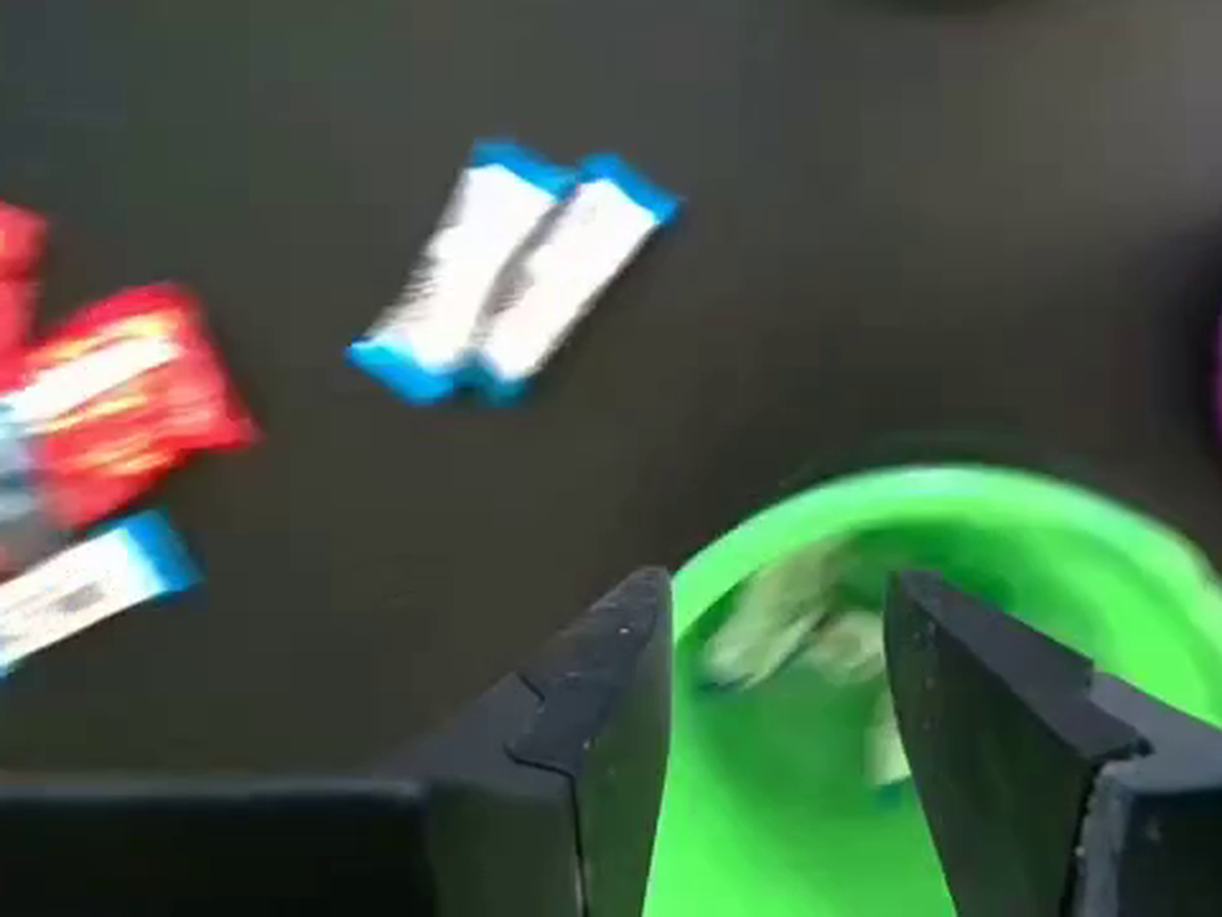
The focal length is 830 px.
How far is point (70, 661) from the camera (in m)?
0.332
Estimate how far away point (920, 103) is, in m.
0.299
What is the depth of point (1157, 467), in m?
0.310
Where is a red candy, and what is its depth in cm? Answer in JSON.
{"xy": [128, 403], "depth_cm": 30.5}
